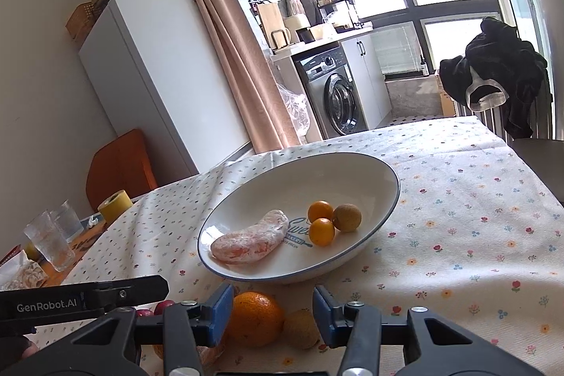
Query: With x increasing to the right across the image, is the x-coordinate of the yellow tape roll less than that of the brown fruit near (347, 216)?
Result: yes
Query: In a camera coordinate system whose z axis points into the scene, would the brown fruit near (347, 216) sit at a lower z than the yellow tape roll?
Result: yes
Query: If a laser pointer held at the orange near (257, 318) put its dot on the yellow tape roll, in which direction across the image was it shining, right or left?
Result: left
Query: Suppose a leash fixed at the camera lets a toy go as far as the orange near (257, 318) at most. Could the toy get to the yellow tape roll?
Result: no
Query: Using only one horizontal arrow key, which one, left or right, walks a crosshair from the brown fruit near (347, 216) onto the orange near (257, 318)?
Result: left
